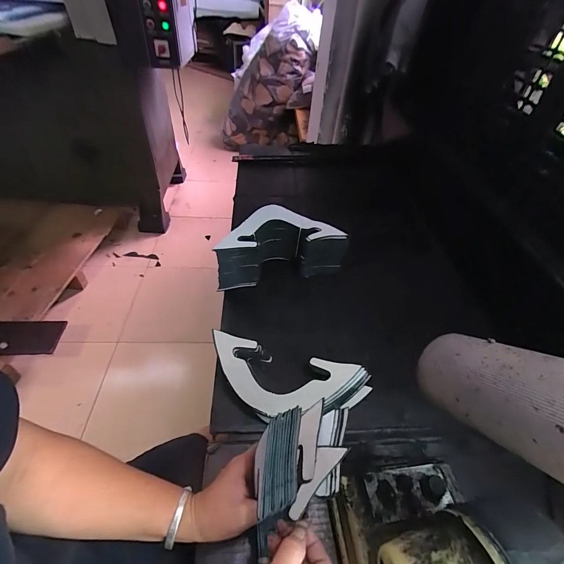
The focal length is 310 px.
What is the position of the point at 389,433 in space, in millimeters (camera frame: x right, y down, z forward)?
(168, 237, 490)

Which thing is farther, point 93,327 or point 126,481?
point 93,327

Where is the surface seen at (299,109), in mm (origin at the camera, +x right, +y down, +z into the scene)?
(132, -1334, 2419)

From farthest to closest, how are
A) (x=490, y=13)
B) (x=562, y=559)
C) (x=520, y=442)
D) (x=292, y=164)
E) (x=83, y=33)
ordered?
1. (x=83, y=33)
2. (x=292, y=164)
3. (x=490, y=13)
4. (x=562, y=559)
5. (x=520, y=442)

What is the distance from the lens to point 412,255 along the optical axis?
0.786 m

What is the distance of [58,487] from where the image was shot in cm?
32.5

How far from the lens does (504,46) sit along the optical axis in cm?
84.1

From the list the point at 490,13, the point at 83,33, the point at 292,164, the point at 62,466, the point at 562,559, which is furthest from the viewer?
the point at 83,33

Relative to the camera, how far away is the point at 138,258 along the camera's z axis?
1823 mm

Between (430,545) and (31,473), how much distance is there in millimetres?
383

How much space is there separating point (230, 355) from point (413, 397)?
0.316m

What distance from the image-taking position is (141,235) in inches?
78.43

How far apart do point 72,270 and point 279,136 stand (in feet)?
6.302

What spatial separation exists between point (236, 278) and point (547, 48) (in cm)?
109.9

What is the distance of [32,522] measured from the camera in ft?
1.024

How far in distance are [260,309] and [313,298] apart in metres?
0.118

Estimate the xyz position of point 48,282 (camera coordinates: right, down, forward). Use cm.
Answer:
(-114.9, 0.1, 154.1)

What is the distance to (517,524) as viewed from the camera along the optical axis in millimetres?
260

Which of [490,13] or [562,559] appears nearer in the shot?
[562,559]

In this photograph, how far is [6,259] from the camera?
5.297 ft

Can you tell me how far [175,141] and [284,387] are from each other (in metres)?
2.419

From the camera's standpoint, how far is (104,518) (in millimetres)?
329

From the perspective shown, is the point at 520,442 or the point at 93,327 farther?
the point at 93,327
